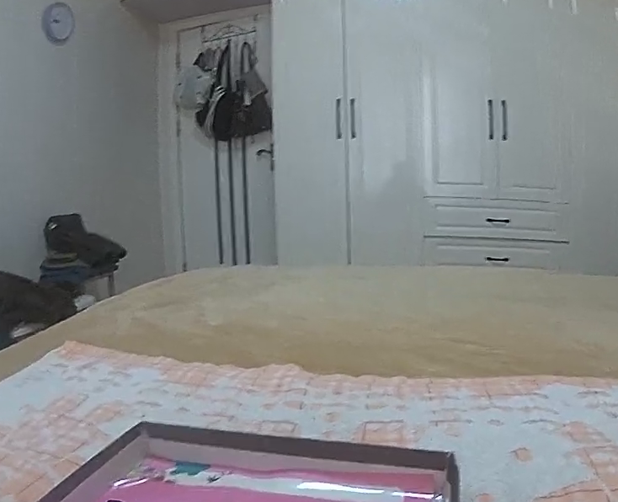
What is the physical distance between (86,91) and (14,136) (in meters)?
0.67

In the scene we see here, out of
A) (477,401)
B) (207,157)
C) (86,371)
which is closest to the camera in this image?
(477,401)

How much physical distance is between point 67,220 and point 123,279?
72.8 centimetres

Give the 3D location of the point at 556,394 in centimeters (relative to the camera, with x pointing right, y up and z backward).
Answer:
(31.5, -17.2, -58.5)

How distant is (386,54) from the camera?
2.66 metres

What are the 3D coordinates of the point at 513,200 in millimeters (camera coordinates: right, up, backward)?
(1062, 303, -2588)

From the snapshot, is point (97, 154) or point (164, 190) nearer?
point (97, 154)

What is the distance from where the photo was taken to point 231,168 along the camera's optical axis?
3452mm

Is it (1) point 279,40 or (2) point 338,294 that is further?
(1) point 279,40

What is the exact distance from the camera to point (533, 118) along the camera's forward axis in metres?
2.52

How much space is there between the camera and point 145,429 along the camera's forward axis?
0.47 meters

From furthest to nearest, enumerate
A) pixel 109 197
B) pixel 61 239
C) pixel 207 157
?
pixel 207 157 → pixel 109 197 → pixel 61 239

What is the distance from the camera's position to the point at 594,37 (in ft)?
7.83

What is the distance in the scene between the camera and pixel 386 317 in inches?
40.54

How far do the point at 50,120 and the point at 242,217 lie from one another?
1.47 metres

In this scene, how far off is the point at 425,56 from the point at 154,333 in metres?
2.25

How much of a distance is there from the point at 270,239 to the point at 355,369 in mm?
2736

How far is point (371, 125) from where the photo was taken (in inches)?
107.08

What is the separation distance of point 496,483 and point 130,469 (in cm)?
33.8

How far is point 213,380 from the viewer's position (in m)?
0.67

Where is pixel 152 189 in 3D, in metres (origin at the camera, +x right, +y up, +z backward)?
(-1.080, 0.456, -3.493)

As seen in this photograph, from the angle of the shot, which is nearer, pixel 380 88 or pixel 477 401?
pixel 477 401

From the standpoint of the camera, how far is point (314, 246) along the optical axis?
9.334ft
